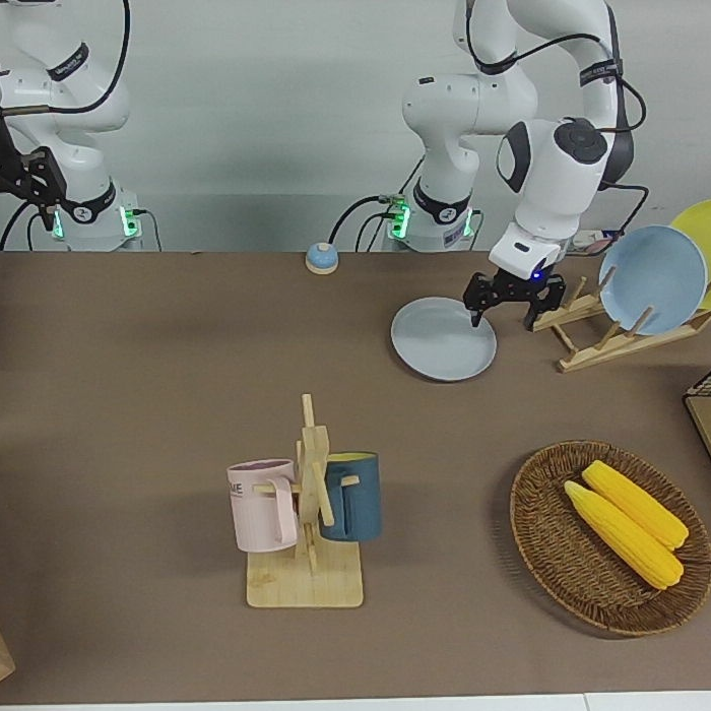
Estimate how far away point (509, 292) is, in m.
0.98
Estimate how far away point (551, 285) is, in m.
0.99
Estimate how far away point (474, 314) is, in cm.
103.8
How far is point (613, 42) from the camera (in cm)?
86.9
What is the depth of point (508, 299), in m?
0.99
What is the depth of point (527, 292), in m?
0.98
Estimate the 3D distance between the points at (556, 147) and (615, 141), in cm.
13.9
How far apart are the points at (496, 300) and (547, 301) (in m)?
0.10
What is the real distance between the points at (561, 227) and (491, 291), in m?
0.18
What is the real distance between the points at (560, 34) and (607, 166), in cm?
20.0
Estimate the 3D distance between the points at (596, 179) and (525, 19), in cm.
27.0
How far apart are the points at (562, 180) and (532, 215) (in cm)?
6.9
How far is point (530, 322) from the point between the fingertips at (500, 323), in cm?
4.8
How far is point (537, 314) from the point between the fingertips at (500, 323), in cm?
6.2
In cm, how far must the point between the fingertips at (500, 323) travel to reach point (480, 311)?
6.6
